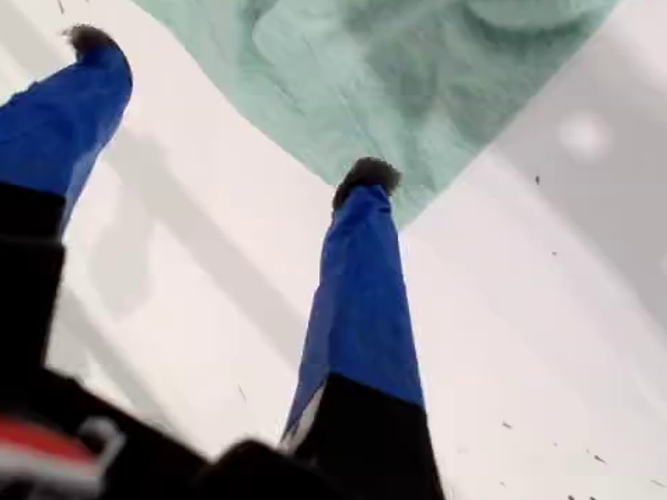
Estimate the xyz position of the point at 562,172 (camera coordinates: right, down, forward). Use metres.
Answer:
(0.072, -0.024, 0.216)

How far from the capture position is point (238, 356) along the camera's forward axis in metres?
0.364

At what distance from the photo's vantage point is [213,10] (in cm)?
26.6

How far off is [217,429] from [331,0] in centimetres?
27.1

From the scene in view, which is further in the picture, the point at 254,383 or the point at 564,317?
the point at 254,383

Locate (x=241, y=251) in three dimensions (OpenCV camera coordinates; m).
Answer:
(-0.043, 0.001, 0.324)

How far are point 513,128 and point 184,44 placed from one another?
144mm

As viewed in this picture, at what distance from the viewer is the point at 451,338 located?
0.271 metres

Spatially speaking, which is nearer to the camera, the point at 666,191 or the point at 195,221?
the point at 666,191

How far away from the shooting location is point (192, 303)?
1.195 ft

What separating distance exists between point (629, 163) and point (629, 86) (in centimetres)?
2.3

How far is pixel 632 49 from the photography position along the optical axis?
188mm

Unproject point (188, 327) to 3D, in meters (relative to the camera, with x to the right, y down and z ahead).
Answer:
(-0.079, 0.042, 0.377)

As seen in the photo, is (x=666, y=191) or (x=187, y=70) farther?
(x=187, y=70)

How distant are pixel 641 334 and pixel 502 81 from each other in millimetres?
94

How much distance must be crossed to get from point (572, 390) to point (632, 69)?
118 millimetres

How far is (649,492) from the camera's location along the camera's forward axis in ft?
0.826

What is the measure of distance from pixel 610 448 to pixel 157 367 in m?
0.263

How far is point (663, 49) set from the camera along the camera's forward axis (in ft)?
0.604

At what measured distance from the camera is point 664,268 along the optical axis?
8.33 inches

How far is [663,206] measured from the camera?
0.204 m
